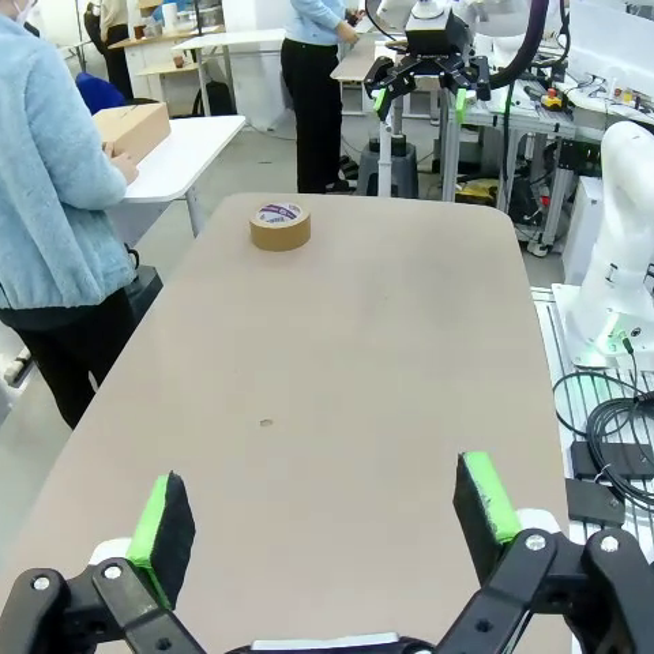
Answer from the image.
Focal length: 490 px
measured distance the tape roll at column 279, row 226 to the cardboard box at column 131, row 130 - 666 millimeters
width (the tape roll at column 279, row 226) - 106 millimeters
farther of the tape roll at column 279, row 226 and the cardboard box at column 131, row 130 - The cardboard box
